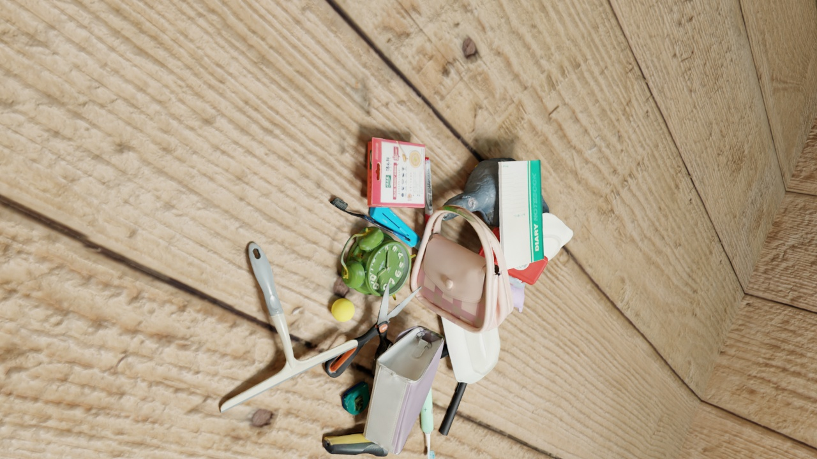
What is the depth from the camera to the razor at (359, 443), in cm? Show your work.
Edges: (323, 446), (384, 449)
Physical size parallel to the image plane ≈ 11.8 cm
Apparent size = √((384 - 323)² + (449 - 446)²) = 61 px
Focal length ≈ 590 px
Depth = focal length × physical size / apparent size = 590 × 11.8 / 61 = 114.1 cm
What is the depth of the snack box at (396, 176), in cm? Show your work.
Edges: (396, 140), (396, 207)
Physical size parallel to the image plane ≈ 11.5 cm
Apparent size = 207 - 140 = 67 px
Depth = focal length × physical size / apparent size = 590 × 11.5 / 67 = 101.3 cm
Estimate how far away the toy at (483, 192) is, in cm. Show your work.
Edges: (512, 158), (482, 218)
Physical size parallel to the image plane ≈ 13.8 cm
Apparent size = √((512 - 482)² + (218 - 158)²) = 67 px
Depth = focal length × physical size / apparent size = 590 × 13.8 / 67 = 121.5 cm
